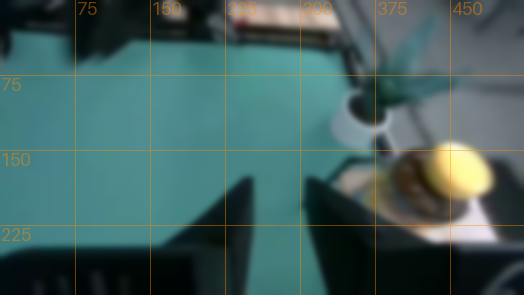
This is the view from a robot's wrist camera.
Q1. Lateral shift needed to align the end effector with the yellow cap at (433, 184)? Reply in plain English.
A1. About 12.1 cm to the right.

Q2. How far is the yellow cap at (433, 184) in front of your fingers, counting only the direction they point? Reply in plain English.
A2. Around 8.3 cm to go.

